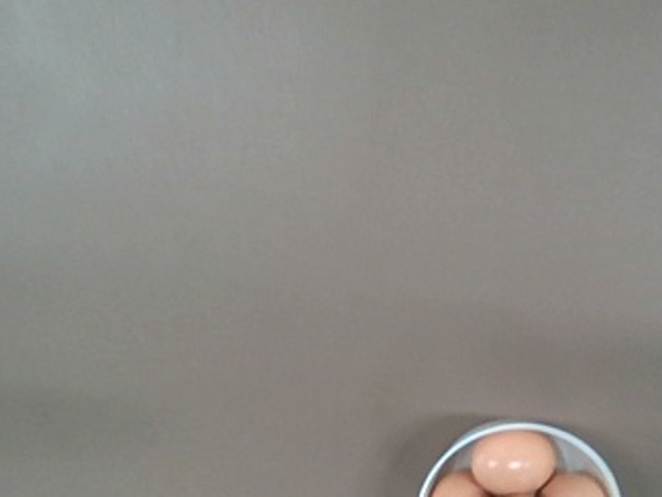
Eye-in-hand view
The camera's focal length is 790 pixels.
- In the robot's view, is the brown egg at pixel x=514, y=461 narrower than 10 centimetres? Yes or no?
= yes
- Would the brown egg have to shift to the right or to the left to be centred horizontally in the shot?
= left
